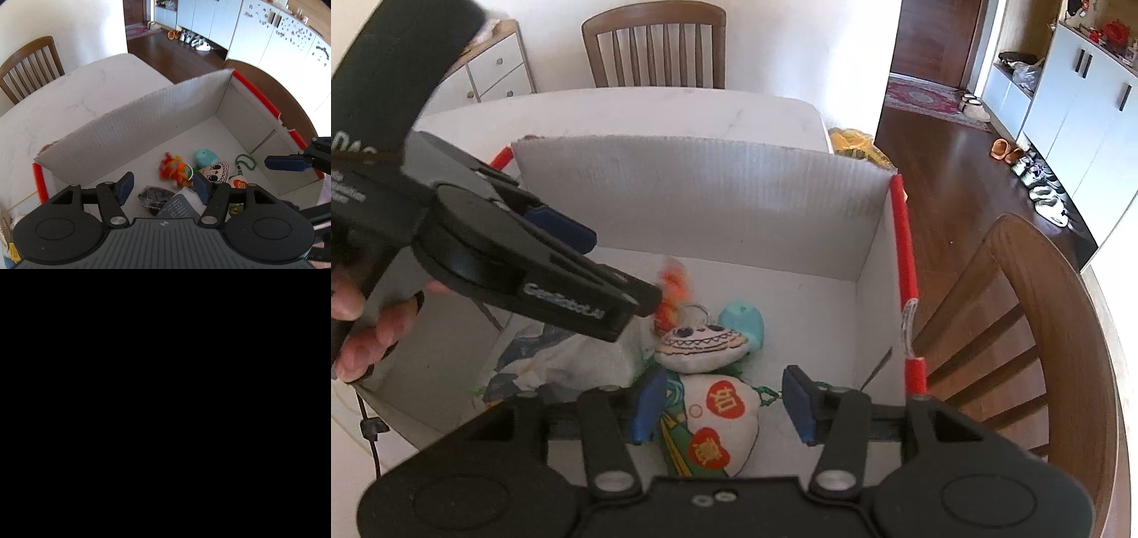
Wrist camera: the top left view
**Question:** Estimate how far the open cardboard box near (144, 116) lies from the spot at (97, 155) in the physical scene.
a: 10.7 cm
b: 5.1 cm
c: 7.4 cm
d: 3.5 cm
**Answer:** c

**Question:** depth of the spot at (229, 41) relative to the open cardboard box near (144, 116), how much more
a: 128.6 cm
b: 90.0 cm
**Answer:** a

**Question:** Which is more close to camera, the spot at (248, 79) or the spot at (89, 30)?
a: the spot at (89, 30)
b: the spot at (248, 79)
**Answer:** b

